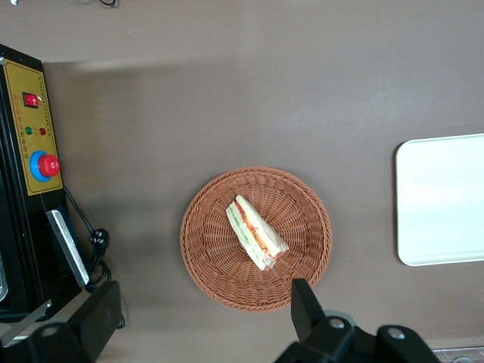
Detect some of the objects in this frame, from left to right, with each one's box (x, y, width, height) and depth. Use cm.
- brown wicker basket: [181, 167, 150, 145]; 61.8 cm
- wrapped sandwich: [226, 195, 63, 76]; 51.9 cm
- white tray: [396, 134, 88, 132]; 59.6 cm

